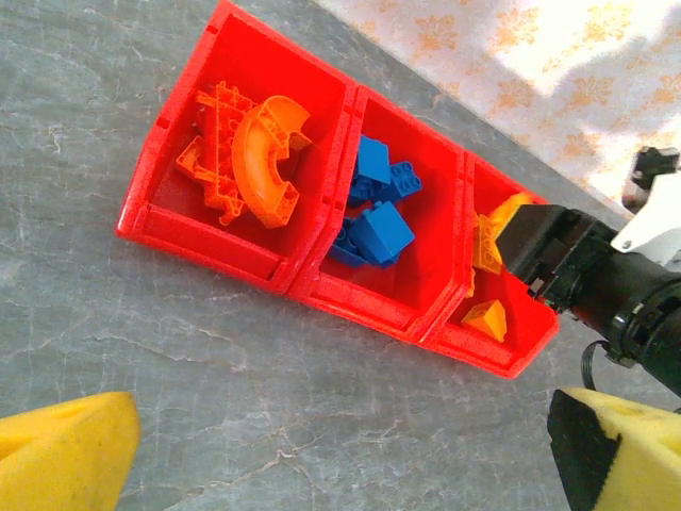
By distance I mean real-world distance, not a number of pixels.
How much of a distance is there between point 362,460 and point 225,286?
17.1 centimetres

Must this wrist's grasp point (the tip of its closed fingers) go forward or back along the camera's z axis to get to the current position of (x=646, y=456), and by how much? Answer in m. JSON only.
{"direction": "back", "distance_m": 0.029}

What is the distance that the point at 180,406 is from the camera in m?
0.27

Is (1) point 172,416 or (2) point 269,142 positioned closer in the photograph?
(1) point 172,416

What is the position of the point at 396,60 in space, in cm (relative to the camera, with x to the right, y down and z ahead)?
(7.6, -24.4, 51.8)

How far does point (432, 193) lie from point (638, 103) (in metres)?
0.38

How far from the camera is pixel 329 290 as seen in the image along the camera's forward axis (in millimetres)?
312

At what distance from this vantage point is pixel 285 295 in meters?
0.31

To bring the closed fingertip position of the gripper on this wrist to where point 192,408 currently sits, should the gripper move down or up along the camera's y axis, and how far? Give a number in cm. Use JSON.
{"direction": "down", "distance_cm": 6.6}

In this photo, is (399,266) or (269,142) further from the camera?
(399,266)

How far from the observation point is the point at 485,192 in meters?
0.42

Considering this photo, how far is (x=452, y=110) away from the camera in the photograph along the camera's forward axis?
0.54m

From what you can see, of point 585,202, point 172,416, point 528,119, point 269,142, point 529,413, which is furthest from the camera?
point 585,202

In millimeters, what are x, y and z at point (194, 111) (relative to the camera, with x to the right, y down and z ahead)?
(-106, -109, 314)

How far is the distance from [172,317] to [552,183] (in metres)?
0.56

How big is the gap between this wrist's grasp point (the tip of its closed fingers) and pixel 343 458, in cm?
25.3

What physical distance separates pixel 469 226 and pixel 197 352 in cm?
23.7

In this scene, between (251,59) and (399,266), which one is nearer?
(251,59)

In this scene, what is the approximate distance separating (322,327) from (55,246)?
0.648ft

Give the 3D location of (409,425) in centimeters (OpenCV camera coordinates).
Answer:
(6.3, 14.4, 35.5)

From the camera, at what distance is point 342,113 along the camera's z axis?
32.4 cm

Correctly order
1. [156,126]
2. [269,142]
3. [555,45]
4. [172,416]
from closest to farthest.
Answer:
[156,126] < [172,416] < [269,142] < [555,45]

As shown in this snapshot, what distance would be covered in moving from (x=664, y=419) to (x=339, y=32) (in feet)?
1.64

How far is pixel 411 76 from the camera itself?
52.2 cm

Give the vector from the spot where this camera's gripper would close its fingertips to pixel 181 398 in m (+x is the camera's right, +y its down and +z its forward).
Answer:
(-0.103, 0.059, 0.181)

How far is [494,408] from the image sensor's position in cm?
41.0

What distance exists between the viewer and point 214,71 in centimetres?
32.6
